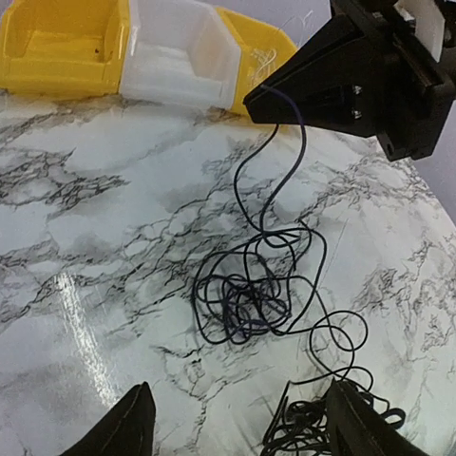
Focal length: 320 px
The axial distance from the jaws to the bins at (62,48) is 11.9 inches.
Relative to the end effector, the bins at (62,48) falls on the left.
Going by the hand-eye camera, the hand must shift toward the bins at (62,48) up.
